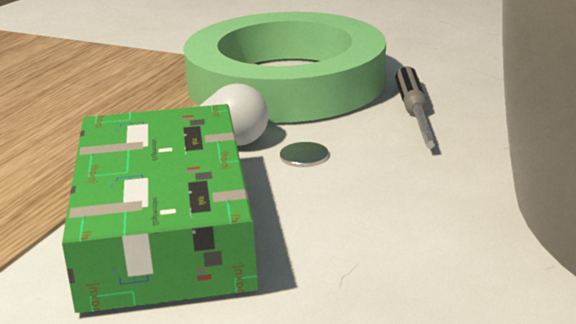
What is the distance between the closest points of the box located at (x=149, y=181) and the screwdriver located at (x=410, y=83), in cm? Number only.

9.0

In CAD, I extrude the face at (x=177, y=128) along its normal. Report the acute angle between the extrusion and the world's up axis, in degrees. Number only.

0

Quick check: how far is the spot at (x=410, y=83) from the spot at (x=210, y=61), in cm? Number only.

10.7

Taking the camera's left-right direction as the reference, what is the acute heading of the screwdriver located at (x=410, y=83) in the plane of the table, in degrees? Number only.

90

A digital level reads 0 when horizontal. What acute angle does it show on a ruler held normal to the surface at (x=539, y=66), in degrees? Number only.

4

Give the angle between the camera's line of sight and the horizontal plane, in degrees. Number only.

27

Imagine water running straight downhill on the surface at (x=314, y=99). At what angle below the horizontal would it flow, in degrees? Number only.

90

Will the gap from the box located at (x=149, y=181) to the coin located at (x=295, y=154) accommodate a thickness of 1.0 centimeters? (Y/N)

Y

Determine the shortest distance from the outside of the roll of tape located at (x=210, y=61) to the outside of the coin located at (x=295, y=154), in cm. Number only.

2.4

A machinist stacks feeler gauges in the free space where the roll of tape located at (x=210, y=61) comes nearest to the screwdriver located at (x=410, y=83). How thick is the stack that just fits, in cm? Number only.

0.6

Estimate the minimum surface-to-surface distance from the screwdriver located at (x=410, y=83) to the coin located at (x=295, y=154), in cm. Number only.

4.5

